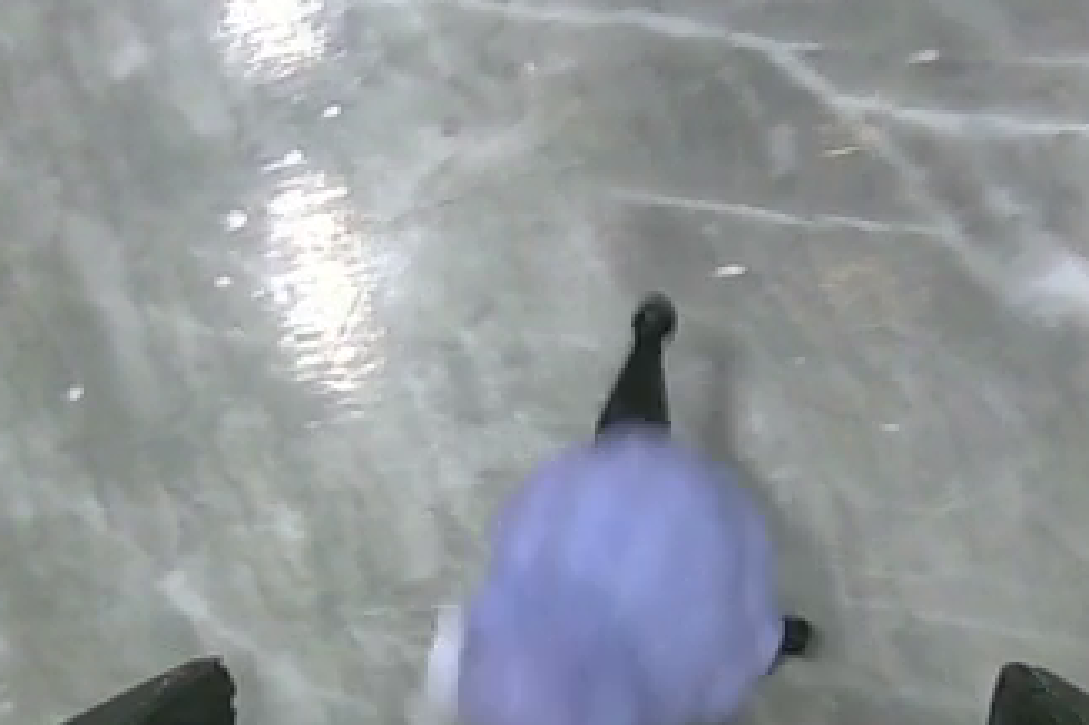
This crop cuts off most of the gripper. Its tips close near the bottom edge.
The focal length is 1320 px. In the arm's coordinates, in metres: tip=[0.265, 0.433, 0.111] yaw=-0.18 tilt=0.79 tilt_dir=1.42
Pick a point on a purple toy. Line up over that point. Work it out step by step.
Purple toy: at (619, 626)
Where the gripper would land: (630, 642)
Error right in the picture ≈ -0.002 m
Error up in the picture ≈ 0.003 m
Picture right, in the arm's axes = (cos(yaw), sin(yaw)) = (cos(-0.18), sin(-0.18)) = (0.984, -0.179)
Picture up, in the arm's axes = (-sin(yaw), cos(yaw)) = (0.179, 0.984)
Move = error right * picture right + error up * picture up = -0.002 * (0.984, -0.179) + 0.003 * (0.179, 0.984) = (-0.001, 0.003) m
Goal = tip + move = (0.265, 0.433) + (-0.001, 0.003) = (0.264, 0.436) m
Distance to move = sqrt((-0.001)^2 + 0.003^2) = 0.003 m
Lined up to begin with (within 0.02 m)? 0.003 < 0.02, so yes
